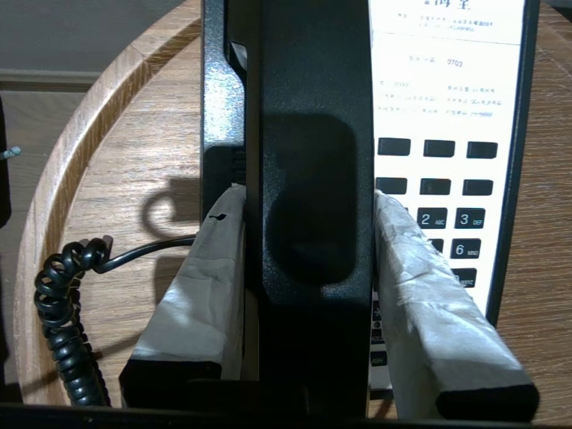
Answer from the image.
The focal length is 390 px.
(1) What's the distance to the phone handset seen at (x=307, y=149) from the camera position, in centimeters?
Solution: 9.8 cm
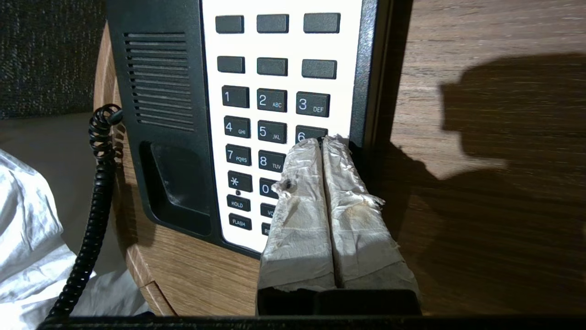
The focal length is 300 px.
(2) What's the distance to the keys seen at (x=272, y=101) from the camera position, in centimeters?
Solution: 13.5 cm
